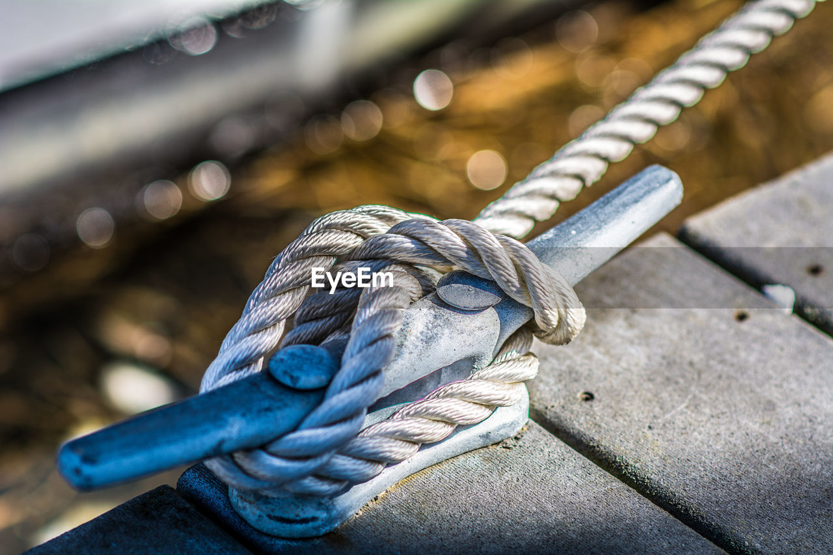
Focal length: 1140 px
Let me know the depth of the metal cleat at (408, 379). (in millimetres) 361 millimetres
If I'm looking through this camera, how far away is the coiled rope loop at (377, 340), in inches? 13.6 inches
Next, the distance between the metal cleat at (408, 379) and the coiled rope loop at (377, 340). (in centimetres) 2.3 centimetres
